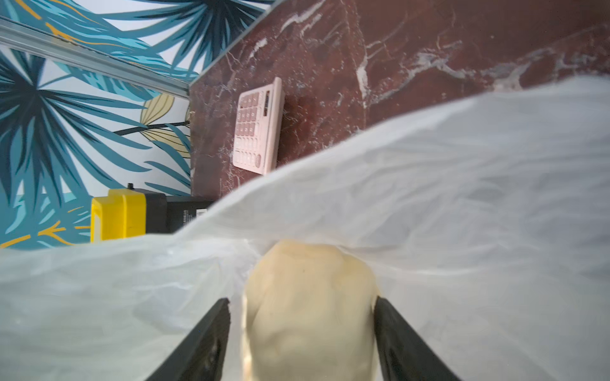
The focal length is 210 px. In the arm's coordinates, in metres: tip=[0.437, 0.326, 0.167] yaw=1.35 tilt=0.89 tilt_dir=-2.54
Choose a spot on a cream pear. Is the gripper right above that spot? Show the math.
Cream pear: at (310, 317)
Spot straight below the gripper: (301, 309)
Gap right in the picture ≈ 0.010 m
Gap up in the picture ≈ 0.002 m
Picture right, in the arm's axes = (cos(yaw), sin(yaw)) = (cos(1.35), sin(1.35)) = (0.219, 0.976)
Picture up, in the arm's axes = (-sin(yaw), cos(yaw)) = (-0.976, 0.219)
Move = gap right × picture right + gap up × picture up = 0.010 × (0.219, 0.976) + 0.002 × (-0.976, 0.219) = (0.000, 0.010) m
Goal = tip + move = (0.437, 0.326) + (0.000, 0.010) = (0.437, 0.336) m
Length of the move = √(0.000² + 0.010²) = 0.010 m
Lined up (within 0.02 m)? 0.010 < 0.02, so yes
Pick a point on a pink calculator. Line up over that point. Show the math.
Pink calculator: at (259, 125)
Spot straight below the gripper: (301, 309)
Gap right in the picture ≈ -0.187 m
Gap up in the picture ≈ 0.157 m
Picture right, in the arm's axes = (cos(yaw), sin(yaw)) = (cos(1.35), sin(1.35)) = (0.219, 0.976)
Picture up, in the arm's axes = (-sin(yaw), cos(yaw)) = (-0.976, 0.219)
Move = gap right × picture right + gap up × picture up = -0.187 × (0.219, 0.976) + 0.157 × (-0.976, 0.219) = (-0.194, -0.148) m
Goal = tip + move = (0.437, 0.326) + (-0.194, -0.148) = (0.243, 0.178) m
Length of the move = √((-0.194)² + (-0.148)²) = 0.244 m
Lined up already (within 0.02 m)? 0.244 ≥ 0.02, so no
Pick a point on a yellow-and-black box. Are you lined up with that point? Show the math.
Yellow-and-black box: at (125, 214)
Spot straight below the gripper: (301, 309)
Gap right in the picture ≈ -0.336 m
Gap up in the picture ≈ 0.032 m
Picture right, in the arm's axes = (cos(yaw), sin(yaw)) = (cos(1.35), sin(1.35)) = (0.219, 0.976)
Picture up, in the arm's axes = (-sin(yaw), cos(yaw)) = (-0.976, 0.219)
Move = gap right × picture right + gap up × picture up = -0.336 × (0.219, 0.976) + 0.032 × (-0.976, 0.219) = (-0.105, -0.321) m
Goal = tip + move = (0.437, 0.326) + (-0.105, -0.321) = (0.332, 0.005) m
Length of the move = √((-0.105)² + (-0.321)²) = 0.338 m
Lined up (within 0.02 m)? 0.338 ≥ 0.02, so no
